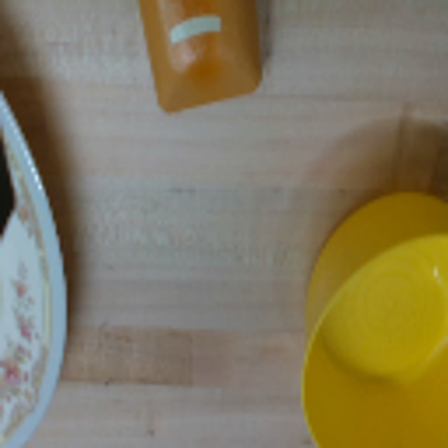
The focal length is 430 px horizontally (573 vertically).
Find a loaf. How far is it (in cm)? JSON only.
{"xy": [204, 50], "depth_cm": 17.4}
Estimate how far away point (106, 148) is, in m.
0.216
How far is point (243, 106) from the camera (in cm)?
20.8
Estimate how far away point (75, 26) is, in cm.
19.5
